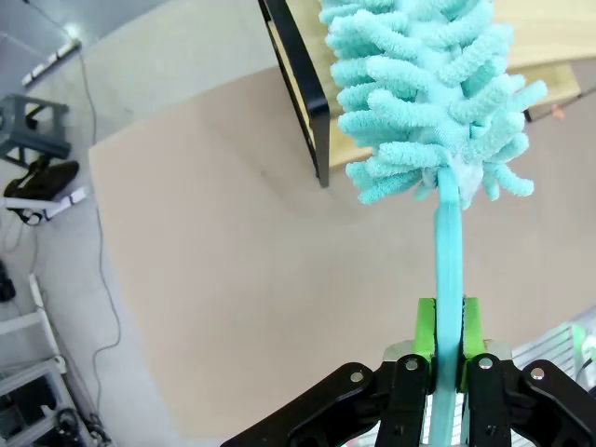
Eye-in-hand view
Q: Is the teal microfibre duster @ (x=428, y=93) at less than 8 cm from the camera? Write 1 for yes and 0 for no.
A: 0
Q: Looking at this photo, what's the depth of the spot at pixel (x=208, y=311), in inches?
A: 19.3 in
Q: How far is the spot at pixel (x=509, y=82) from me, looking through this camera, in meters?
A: 0.097 m
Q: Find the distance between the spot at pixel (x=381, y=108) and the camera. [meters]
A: 0.108 m
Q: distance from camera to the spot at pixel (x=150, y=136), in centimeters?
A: 49.1 cm
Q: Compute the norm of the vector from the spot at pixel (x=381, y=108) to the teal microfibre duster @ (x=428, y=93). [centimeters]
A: 2.1 cm
